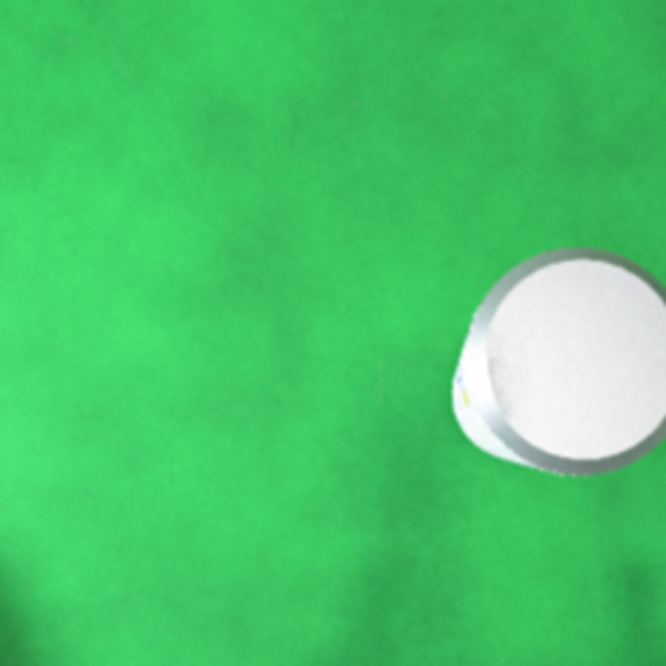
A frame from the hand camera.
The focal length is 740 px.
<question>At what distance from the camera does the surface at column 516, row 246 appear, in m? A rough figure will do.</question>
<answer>roughly 0.30 metres</answer>
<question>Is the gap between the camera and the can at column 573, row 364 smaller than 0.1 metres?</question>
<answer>no</answer>
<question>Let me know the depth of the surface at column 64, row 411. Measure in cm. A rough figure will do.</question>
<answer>roughly 31 centimetres</answer>
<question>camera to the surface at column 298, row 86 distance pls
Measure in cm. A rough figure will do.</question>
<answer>roughly 32 centimetres</answer>
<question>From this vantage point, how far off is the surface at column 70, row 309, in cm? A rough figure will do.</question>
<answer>roughly 32 centimetres</answer>
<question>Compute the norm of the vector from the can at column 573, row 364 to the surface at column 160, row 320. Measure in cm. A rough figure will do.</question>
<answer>roughly 20 centimetres</answer>
